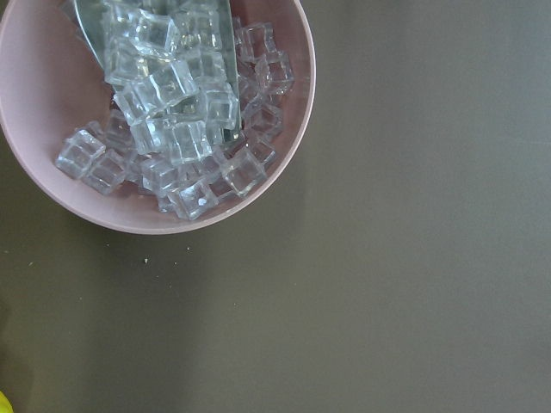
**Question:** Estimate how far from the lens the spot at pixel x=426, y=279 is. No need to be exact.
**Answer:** 0.34 m

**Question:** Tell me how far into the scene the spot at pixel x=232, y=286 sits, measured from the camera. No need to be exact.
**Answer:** 0.34 m

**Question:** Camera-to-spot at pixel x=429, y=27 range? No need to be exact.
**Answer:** 0.34 m

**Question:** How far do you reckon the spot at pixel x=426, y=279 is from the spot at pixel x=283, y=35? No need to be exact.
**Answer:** 0.23 m

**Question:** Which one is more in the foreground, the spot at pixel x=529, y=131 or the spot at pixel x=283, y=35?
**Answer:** the spot at pixel x=283, y=35

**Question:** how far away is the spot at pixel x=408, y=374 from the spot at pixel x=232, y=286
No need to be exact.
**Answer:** 0.17 m

